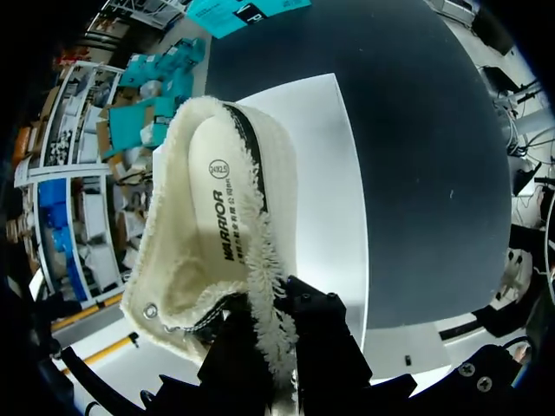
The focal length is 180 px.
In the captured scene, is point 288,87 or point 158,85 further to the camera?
point 158,85

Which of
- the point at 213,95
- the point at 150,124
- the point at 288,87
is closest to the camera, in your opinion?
the point at 288,87

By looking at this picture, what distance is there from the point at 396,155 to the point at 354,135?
0.077 metres

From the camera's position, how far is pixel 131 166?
1.165 m

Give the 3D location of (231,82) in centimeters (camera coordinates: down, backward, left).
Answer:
(-30.0, -33.0, 11.9)

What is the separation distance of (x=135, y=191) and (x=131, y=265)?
968 millimetres

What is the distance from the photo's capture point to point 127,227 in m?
1.349

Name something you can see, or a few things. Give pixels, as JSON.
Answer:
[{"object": "pale insole", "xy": [212, 217]}]

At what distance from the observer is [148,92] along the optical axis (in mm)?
1167

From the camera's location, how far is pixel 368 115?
24.8 cm

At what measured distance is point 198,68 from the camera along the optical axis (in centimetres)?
126.4

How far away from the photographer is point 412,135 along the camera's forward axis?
22.6cm

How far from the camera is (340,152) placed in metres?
0.272

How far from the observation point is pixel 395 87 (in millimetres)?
219

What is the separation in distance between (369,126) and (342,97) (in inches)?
2.73

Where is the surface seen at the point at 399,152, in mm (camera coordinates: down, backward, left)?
(-98, -240, -187)

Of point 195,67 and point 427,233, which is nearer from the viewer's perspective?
point 427,233

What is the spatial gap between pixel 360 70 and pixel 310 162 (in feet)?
0.686
